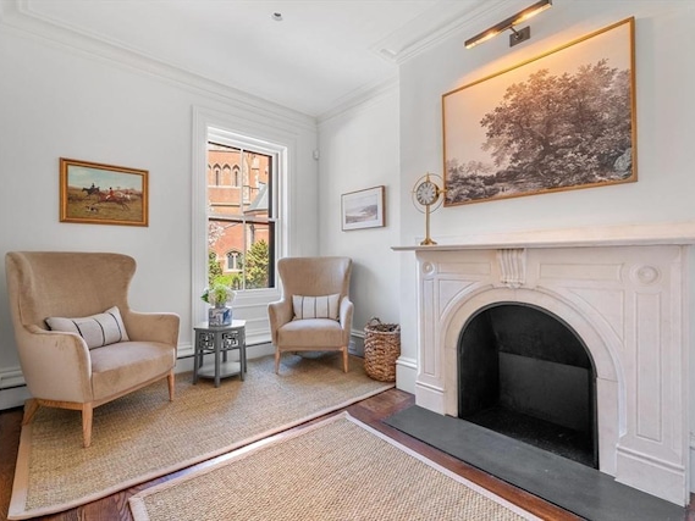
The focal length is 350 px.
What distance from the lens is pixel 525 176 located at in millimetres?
2151

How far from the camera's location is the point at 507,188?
2228 mm

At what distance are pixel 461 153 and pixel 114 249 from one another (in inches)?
115

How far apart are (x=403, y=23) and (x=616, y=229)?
6.72 feet

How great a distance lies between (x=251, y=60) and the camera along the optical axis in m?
3.11

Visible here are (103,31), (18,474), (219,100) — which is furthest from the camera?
(219,100)

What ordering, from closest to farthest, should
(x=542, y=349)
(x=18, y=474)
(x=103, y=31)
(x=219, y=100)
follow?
(x=18, y=474) < (x=542, y=349) < (x=103, y=31) < (x=219, y=100)

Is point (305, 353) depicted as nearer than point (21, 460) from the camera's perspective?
No

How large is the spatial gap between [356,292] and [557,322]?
83.1 inches

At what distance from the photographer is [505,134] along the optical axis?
2.23 metres

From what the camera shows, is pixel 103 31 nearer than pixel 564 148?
No

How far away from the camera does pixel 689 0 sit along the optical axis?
1.64 metres

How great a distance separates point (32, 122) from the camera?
2.59 meters

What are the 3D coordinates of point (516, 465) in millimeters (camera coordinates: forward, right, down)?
(1780, 863, 1052)

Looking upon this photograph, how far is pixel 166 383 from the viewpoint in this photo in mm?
2868

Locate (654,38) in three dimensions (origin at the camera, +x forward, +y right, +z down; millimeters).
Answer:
(1725, 1518, -1101)

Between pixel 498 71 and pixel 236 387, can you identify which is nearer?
pixel 498 71

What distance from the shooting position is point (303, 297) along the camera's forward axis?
358 cm

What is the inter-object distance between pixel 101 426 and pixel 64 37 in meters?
2.91

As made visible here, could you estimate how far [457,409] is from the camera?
2322 millimetres

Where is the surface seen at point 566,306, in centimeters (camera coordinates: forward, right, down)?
(186, 117, 25)

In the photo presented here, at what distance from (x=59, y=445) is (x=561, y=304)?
2890 mm

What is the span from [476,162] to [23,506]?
2.98m
